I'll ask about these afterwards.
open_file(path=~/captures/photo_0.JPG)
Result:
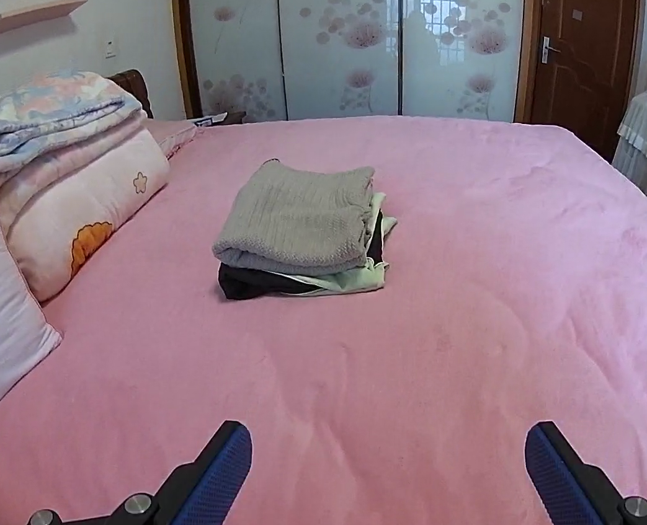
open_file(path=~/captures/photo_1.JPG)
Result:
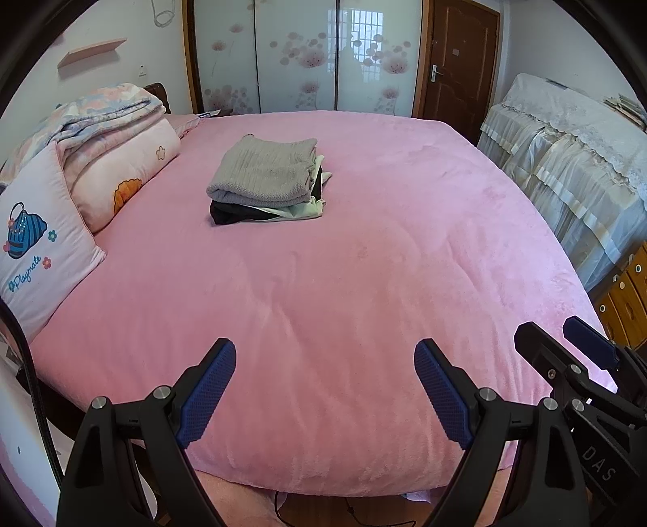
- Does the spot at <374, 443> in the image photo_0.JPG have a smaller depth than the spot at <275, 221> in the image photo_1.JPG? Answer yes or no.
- Yes.
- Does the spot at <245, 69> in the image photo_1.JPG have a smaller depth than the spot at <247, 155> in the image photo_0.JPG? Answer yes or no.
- No.
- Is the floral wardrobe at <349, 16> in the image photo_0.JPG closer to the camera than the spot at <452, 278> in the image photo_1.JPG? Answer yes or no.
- No.
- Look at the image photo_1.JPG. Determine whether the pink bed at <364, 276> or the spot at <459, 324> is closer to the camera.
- The spot at <459, 324>.
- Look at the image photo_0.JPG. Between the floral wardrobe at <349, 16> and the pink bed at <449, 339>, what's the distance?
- 219.5 centimetres.
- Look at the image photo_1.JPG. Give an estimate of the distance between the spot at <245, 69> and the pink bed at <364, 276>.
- 240.4 centimetres.
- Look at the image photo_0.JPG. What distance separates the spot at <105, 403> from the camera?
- 50.3 centimetres.
